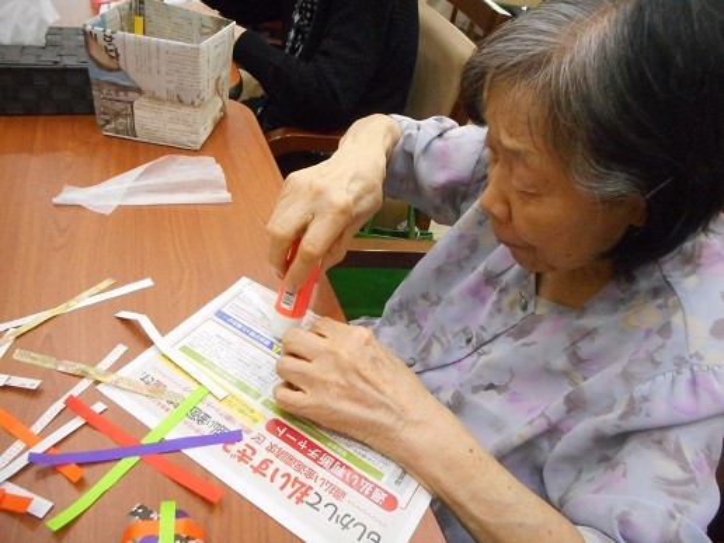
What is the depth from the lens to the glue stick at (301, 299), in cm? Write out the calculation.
Edges: (299, 244), (274, 334)
True span parallel to the image plane ≈ 8.7 cm
Span in the image = sqrt((299 - 274)^2 + (334 - 244)^2) = 93 px
Focal length ≈ 520 px
Distance from the camera = focal length * true span / span in the image = 520 * 8.7 / 93 = 48.6 cm
